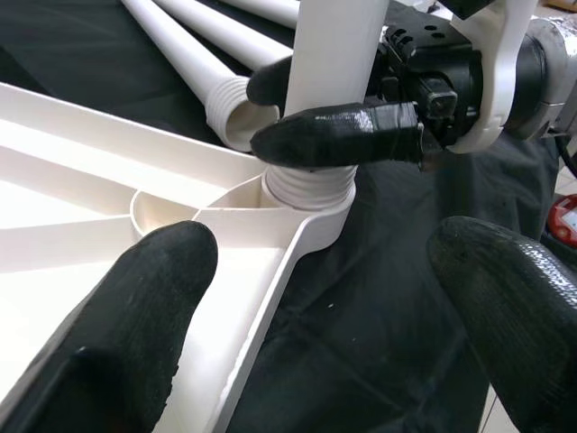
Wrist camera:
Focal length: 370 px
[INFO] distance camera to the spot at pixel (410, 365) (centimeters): 18.0
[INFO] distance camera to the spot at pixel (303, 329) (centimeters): 18.9
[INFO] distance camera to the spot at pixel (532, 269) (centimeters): 6.7
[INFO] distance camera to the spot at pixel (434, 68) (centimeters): 15.3
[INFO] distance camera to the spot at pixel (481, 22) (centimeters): 14.8
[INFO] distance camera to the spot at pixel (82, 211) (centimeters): 20.2
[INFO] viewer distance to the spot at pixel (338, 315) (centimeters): 19.6
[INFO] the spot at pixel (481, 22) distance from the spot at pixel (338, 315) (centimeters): 15.0
